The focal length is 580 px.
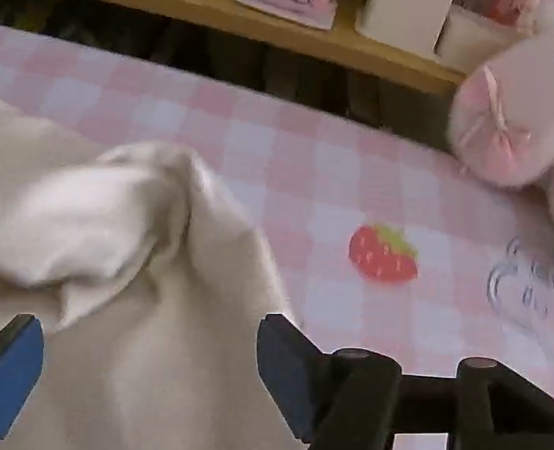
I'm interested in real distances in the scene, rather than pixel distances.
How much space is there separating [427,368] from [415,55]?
21.4cm

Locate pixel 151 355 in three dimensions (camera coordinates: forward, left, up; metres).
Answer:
(0.201, 0.044, -0.047)

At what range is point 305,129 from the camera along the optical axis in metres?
0.345

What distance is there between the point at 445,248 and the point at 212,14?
7.95 inches

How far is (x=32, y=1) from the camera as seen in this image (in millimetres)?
396

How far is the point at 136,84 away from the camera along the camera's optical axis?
33.3 centimetres

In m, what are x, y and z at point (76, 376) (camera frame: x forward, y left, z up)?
(0.188, 0.067, -0.053)

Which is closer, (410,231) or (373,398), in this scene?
(373,398)

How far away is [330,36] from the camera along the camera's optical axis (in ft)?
1.182

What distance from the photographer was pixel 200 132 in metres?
0.316

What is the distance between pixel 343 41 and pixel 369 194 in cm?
10.9

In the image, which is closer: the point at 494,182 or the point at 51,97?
the point at 51,97

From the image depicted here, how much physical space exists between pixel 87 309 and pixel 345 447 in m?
0.152

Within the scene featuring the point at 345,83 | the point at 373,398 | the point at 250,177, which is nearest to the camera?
the point at 373,398

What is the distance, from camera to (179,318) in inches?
8.36

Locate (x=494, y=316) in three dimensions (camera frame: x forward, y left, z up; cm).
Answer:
(27.9, -11.1, -4.6)

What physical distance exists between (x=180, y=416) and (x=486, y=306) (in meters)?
0.168

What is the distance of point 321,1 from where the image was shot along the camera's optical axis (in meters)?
0.384

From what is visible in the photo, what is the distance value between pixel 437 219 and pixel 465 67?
4.62 inches

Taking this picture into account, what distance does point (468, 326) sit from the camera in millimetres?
271

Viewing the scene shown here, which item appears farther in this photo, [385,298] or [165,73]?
[165,73]

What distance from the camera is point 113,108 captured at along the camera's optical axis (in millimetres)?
310

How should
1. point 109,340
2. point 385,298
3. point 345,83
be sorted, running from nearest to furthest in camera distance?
point 109,340 < point 385,298 < point 345,83
